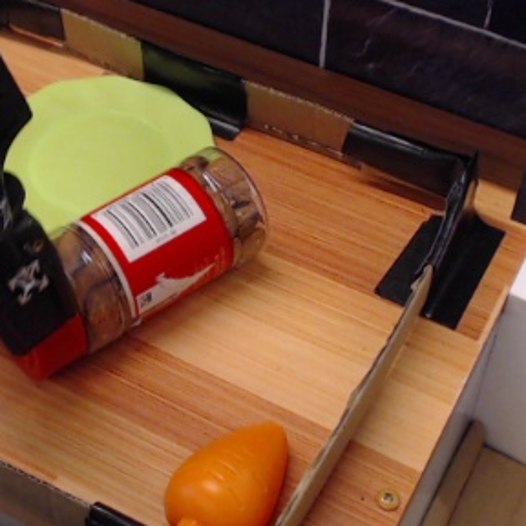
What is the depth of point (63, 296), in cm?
35.1
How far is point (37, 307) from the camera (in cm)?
34.7
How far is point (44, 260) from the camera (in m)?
0.329
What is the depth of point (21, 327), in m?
0.346
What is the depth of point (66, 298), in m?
0.350
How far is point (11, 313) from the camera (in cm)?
33.0
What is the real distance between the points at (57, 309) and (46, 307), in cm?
0.4
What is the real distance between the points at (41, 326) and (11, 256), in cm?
4.6
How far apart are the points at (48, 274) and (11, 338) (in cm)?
2.4
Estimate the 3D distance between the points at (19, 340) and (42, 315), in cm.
1.4
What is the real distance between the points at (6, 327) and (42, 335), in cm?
2.4
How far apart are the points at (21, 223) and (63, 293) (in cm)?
3.3
